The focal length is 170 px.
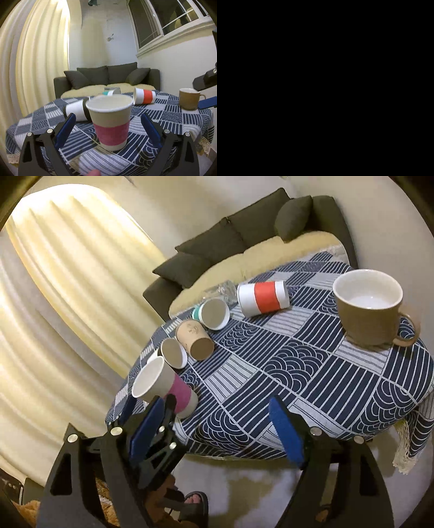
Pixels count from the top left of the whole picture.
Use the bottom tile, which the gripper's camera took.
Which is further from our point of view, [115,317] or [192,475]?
[115,317]

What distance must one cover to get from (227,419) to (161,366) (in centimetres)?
11.2

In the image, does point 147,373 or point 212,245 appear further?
point 212,245

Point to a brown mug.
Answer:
(370, 309)

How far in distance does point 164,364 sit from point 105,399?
34.67 inches

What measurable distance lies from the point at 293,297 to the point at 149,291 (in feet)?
3.230

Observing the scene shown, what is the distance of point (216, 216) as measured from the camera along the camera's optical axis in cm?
103.7

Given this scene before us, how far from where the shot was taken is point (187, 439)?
9.20 inches

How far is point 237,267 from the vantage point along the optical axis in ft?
2.789

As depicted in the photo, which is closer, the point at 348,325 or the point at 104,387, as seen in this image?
the point at 348,325

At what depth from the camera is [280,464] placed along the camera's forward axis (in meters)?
0.436

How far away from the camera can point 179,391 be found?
234 millimetres

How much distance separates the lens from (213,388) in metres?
0.268

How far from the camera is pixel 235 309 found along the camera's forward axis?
0.416 meters

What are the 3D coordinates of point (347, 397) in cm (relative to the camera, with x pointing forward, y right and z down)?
(12.9, 13.8, 4.3)

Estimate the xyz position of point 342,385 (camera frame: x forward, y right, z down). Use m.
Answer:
(0.141, 0.138, 0.032)

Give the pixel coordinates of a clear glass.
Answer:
(221, 291)

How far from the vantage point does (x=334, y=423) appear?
12.6 cm

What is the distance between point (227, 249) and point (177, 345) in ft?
3.624
